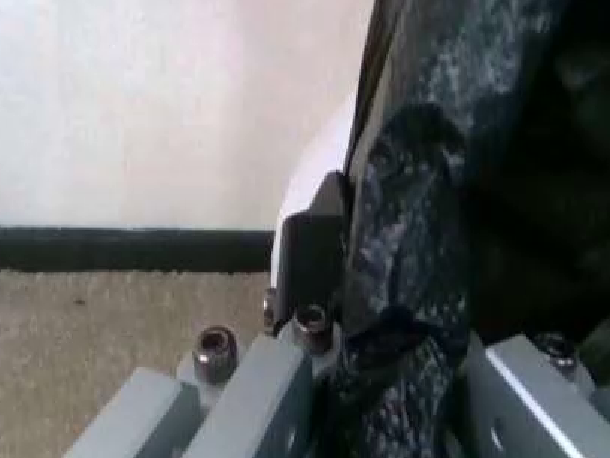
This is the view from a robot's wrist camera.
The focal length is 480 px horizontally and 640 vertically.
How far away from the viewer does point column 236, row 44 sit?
about 40.2 centimetres
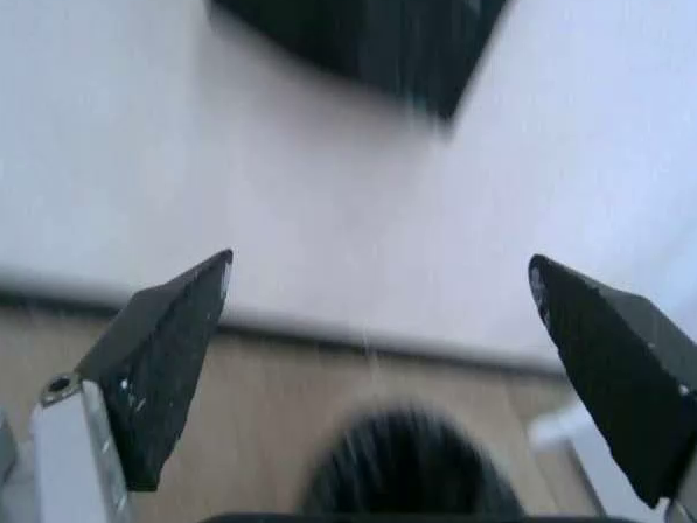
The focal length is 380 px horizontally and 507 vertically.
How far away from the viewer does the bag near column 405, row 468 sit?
about 40.2 centimetres
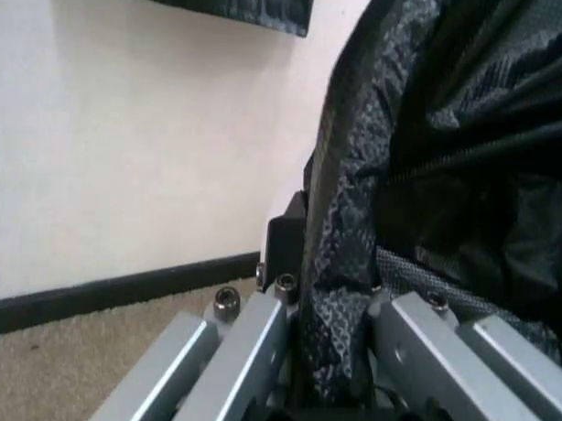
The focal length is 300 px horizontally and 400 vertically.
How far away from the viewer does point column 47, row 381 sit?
about 43.2 centimetres
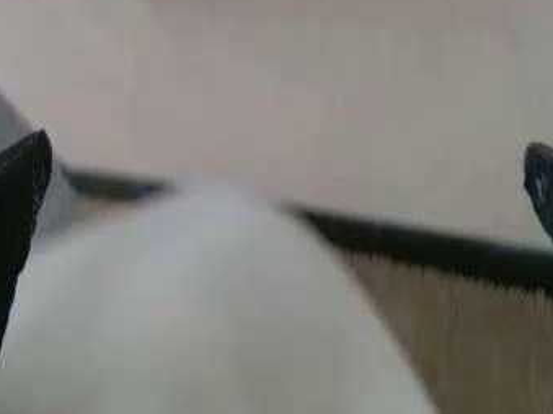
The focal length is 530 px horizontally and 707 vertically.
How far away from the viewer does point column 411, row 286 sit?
about 61.2 centimetres
